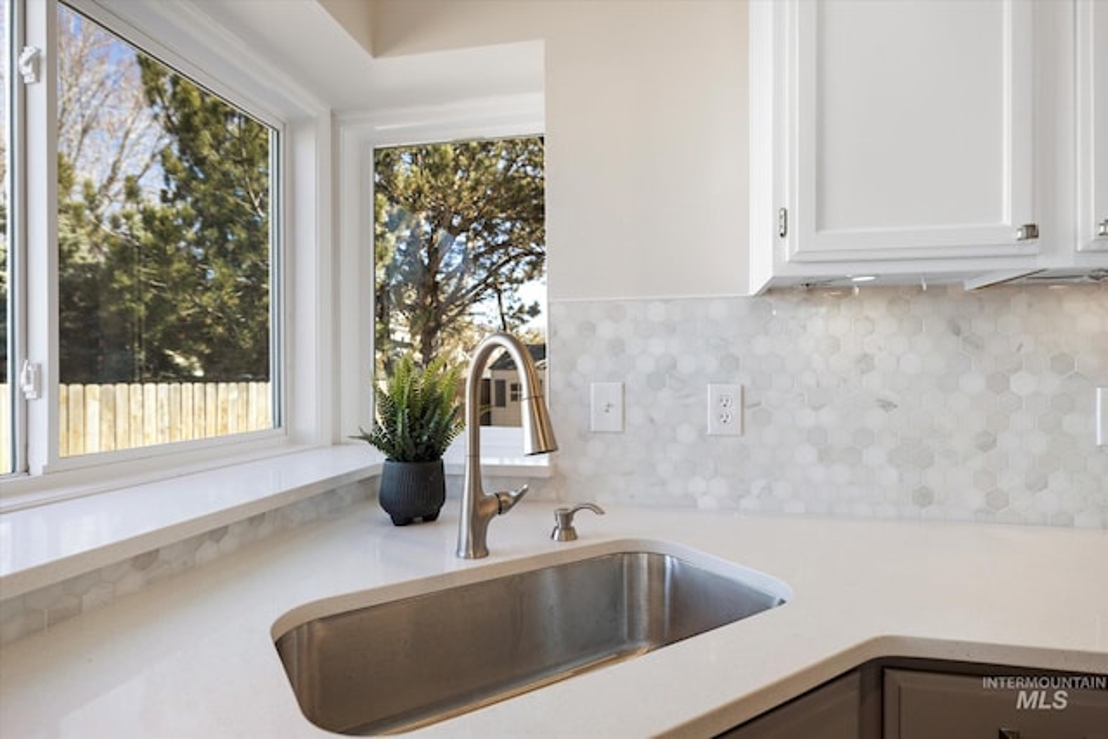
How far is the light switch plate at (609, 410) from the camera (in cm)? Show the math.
Endpoints: (607, 381), (607, 433)
True size ≈ 12.3 cm
Apparent size = 433 - 381 = 52 px
Focal length ≈ 640 px
Distance = focal length × true size / apparent size = 640 × 12.3 / 52 = 151.4 cm
